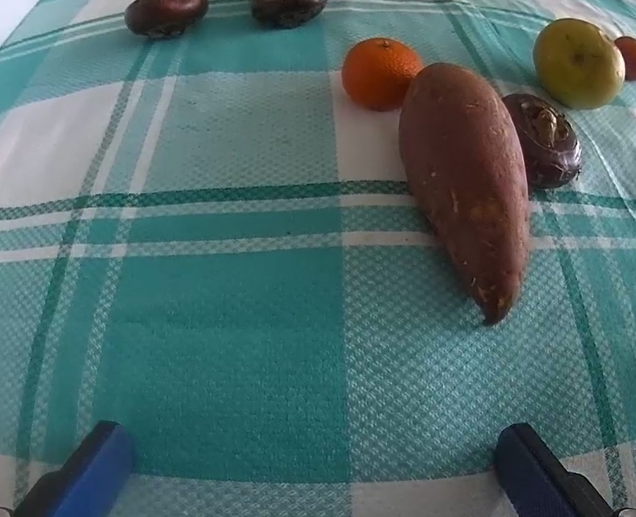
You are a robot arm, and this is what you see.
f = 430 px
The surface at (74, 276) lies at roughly 5.2 inches from the camera.
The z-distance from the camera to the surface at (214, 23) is 8.9 inches.
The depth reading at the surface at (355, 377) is 4.5 inches.
